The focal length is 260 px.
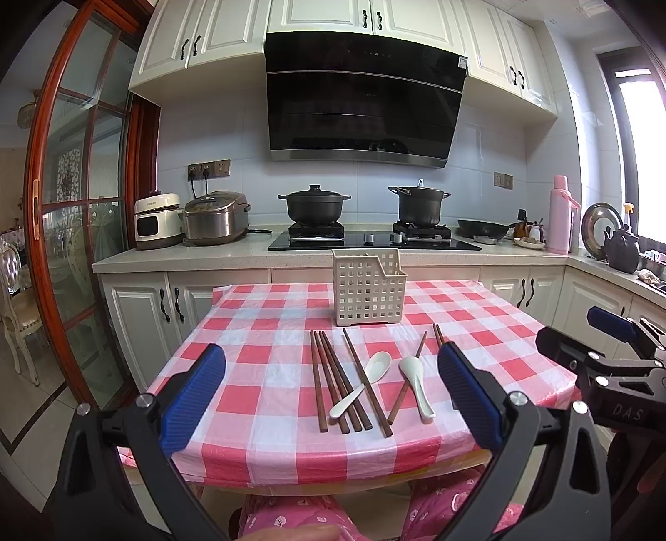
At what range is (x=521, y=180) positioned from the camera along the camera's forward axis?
1.324 m

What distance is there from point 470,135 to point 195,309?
5.567 ft

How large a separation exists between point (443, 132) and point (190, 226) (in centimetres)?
124.6

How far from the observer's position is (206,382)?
9.1cm

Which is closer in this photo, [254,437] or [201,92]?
[254,437]

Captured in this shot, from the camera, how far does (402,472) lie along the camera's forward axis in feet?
0.787

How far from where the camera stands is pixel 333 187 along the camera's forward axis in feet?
4.239

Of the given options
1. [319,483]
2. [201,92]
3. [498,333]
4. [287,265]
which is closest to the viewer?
[319,483]

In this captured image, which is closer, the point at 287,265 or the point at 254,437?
the point at 254,437

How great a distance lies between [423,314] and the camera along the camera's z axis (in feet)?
1.877

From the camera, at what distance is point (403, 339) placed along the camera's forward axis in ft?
1.534

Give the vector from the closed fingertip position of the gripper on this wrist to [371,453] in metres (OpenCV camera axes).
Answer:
(0.044, 0.166, 0.103)

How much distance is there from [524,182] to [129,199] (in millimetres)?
2488

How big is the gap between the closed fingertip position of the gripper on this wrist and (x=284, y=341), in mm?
363

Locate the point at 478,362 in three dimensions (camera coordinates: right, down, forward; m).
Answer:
(0.255, 0.153, 0.376)

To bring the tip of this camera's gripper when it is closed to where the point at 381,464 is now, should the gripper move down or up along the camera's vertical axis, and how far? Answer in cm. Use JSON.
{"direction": "down", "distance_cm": 18.6}

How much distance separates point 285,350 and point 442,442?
0.302 metres

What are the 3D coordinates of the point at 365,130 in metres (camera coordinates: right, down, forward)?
(0.157, -0.672, 1.066)

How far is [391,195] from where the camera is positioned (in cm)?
132.3

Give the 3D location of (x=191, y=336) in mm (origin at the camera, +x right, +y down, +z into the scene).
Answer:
(-293, 131, 467)

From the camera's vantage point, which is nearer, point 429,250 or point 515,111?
point 429,250

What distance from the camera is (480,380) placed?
0.079 meters

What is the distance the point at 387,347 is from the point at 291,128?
1.038 m

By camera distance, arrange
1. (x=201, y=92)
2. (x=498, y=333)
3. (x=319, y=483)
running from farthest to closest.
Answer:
(x=201, y=92), (x=498, y=333), (x=319, y=483)

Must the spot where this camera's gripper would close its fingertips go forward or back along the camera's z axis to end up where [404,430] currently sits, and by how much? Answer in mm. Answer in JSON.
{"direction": "forward", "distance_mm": 131}

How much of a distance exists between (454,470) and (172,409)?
37.7 cm

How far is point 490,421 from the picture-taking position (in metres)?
0.062
